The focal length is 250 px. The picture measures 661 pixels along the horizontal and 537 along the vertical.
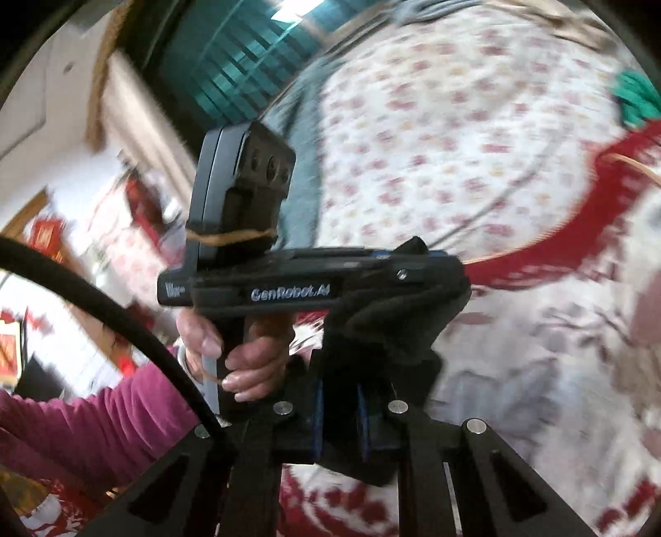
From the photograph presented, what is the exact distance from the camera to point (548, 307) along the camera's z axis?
0.217 metres

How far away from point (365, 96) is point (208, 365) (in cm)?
59.4

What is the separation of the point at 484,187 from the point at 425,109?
20.3 cm

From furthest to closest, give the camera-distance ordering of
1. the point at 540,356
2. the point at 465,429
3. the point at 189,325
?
1. the point at 540,356
2. the point at 189,325
3. the point at 465,429

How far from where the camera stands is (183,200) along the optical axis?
1151 millimetres

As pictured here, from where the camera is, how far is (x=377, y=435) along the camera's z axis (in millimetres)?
73

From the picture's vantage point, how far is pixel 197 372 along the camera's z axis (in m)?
0.176

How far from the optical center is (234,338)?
149 mm

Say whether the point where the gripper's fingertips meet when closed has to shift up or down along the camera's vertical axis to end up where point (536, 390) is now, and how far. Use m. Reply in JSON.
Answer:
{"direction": "down", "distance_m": 0.050}

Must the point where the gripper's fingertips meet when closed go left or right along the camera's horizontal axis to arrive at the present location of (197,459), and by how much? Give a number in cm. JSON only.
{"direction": "left", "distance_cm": 4.2}

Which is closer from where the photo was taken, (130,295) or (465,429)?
(465,429)

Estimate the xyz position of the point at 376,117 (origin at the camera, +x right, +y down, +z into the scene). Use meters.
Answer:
(0.096, -0.383, 0.459)

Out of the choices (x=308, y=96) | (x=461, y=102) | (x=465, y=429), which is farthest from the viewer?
(x=308, y=96)

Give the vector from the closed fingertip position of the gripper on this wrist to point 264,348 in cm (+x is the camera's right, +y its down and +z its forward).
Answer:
(-4.3, -0.2, 2.1)

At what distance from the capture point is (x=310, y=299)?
0.103 metres

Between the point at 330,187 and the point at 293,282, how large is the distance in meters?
0.566

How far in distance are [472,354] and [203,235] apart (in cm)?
26.9

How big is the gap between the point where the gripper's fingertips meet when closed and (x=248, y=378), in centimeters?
6.3

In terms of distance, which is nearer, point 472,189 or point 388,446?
point 388,446

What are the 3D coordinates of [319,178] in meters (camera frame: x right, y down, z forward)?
(-0.033, -0.292, 0.607)

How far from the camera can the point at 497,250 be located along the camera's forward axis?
383mm

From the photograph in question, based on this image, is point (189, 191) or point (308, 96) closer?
point (308, 96)

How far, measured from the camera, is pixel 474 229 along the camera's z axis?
394 mm

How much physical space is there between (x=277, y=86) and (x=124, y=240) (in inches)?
55.84

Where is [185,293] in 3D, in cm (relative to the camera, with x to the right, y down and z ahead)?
(-8.3, 0.1, 12.6)

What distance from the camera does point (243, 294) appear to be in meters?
0.106
